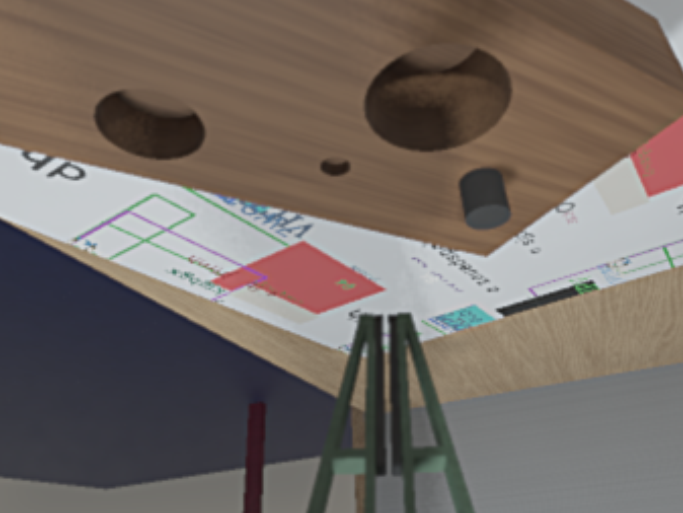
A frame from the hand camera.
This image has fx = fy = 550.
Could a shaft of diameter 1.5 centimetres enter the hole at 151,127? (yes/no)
yes
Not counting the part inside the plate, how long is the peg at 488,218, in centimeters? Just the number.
1.5
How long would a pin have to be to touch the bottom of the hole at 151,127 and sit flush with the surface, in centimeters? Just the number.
1.7
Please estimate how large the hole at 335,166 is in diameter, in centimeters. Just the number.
1.0
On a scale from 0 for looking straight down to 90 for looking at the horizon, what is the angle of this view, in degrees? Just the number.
61
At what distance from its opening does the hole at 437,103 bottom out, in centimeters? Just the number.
3.5
